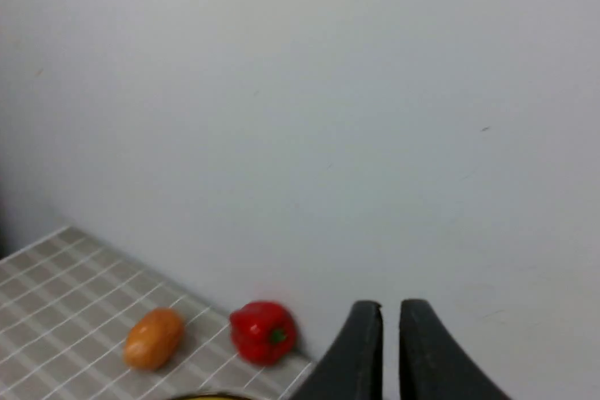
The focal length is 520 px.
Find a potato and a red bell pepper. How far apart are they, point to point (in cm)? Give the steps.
Potato: pixel (156, 333), depth ~ 69.1 cm
Red bell pepper: pixel (263, 324), depth ~ 69.0 cm
Offset in the image plane ~ 14.2 cm
Depth offset = 69.1 - 69.0 = 0.1 cm
Total distance = sqrt(offset in the image plane**2 + depth offset**2) = sqrt(14.2**2 + 0.1**2) = 14.2 cm
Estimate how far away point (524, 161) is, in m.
0.433
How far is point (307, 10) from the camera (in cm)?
47.9
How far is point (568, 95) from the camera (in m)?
0.393
